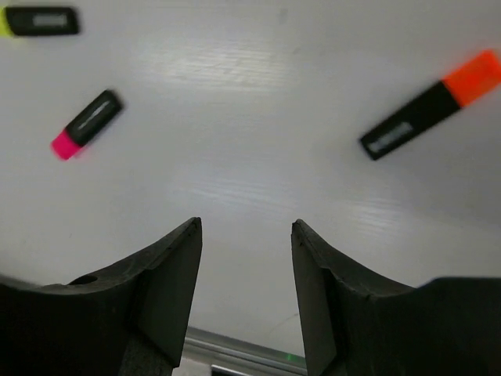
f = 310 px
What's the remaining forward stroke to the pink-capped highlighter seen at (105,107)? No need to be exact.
About 18 centimetres.
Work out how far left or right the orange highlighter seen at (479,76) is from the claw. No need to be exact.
Looks like 16 centimetres to the right.
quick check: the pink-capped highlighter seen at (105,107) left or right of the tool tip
Left.
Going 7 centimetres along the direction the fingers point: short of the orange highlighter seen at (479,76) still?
yes
